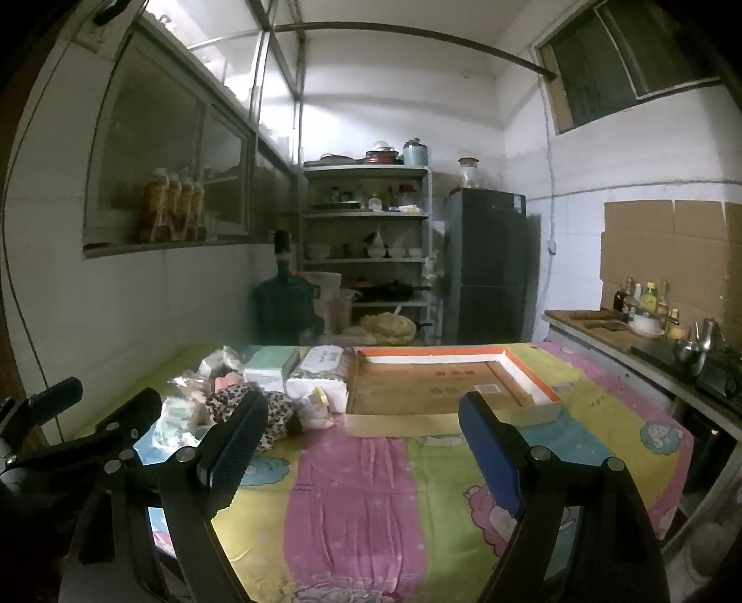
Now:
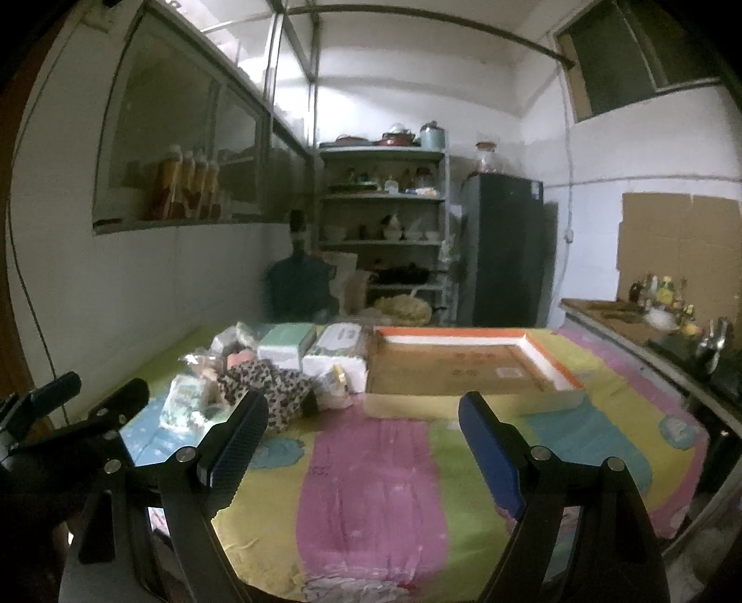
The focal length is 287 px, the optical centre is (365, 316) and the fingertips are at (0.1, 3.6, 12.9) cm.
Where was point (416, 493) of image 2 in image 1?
[395, 507]
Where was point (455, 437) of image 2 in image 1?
[432, 453]
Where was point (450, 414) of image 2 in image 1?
[429, 431]
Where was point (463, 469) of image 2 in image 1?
[440, 483]
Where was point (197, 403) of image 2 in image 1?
[187, 424]
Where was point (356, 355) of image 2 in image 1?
[337, 377]
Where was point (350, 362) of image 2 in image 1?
[331, 383]
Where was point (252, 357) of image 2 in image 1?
[238, 381]
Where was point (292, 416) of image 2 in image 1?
[277, 436]
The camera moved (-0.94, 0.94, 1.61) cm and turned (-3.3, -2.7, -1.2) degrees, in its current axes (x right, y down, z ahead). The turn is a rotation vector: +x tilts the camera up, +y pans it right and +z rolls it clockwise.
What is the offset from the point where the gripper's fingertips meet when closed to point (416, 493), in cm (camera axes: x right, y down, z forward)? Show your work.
In image 1: (395, 507)
Lens distortion: too large to triangulate
Estimated depth ≈ 21.2 cm
Right of the camera ≈ 4.4 cm
Down from the camera ≈ 15.5 cm
Offset = (right, down, depth) - fingertips = (4.4, 15.5, 21.2) - (0.1, 3.6, 12.9) = (4.3, 11.9, 8.3) cm
Would the fingertips close on that exact spot? no
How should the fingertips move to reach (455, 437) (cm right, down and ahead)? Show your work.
In image 1: (432, 453)
Lens distortion: too large to triangulate
Estimated depth ≈ 28.0 cm
Right of the camera ≈ 9.7 cm
Down from the camera ≈ 13.1 cm
Offset = (right, down, depth) - fingertips = (9.7, 13.1, 28.0) - (0.1, 3.6, 12.9) = (9.6, 9.5, 15.1) cm
Would the fingertips close on that exact spot? no
